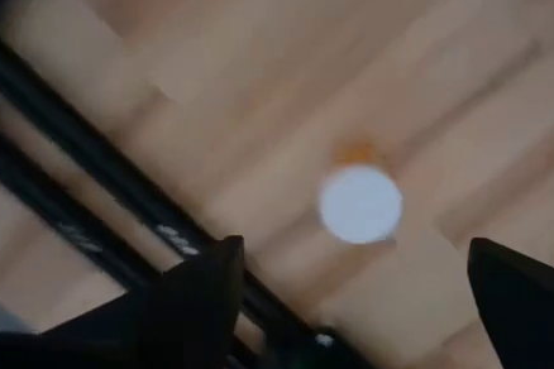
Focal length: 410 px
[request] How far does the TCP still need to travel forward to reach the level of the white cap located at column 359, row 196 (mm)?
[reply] 109
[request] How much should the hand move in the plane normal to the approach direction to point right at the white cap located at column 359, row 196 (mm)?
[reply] right: 7 / down: 24
